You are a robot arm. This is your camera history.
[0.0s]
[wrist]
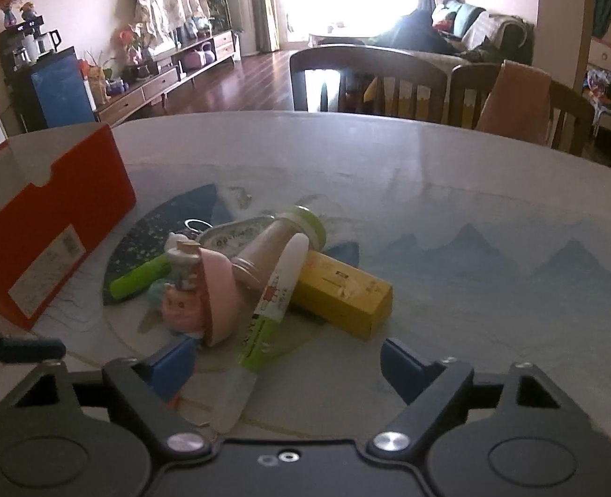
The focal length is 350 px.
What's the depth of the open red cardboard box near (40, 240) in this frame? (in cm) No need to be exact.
Approximately 26 cm.

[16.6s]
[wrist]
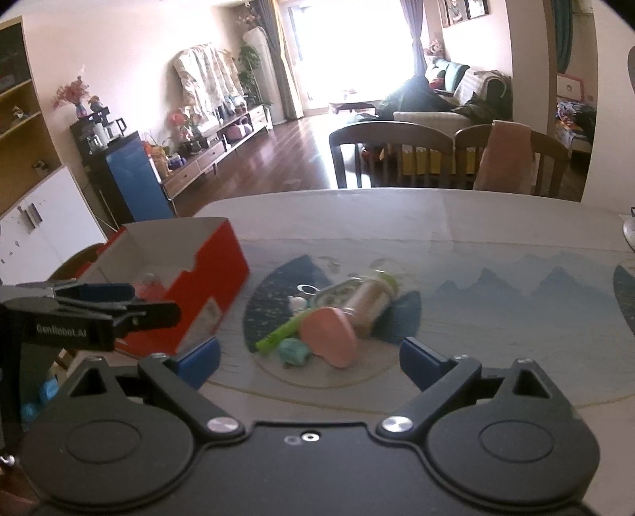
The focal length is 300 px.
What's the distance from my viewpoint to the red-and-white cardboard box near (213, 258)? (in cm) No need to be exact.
Approximately 39 cm.

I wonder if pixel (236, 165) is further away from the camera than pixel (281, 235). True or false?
True.

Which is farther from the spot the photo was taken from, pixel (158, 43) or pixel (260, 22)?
Pixel (260, 22).

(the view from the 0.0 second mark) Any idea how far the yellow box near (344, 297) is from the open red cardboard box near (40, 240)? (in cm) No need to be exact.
Approximately 28 cm.

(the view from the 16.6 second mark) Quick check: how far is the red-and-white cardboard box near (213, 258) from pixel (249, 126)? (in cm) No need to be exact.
Approximately 390 cm.

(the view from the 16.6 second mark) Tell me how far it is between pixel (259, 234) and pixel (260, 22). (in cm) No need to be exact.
Approximately 481 cm.

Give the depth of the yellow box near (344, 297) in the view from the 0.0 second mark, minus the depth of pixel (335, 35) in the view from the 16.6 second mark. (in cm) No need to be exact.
-330 cm.

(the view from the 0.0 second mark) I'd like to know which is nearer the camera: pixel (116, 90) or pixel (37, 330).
Pixel (37, 330).

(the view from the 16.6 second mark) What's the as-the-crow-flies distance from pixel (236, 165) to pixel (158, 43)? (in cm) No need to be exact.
Approximately 184 cm.

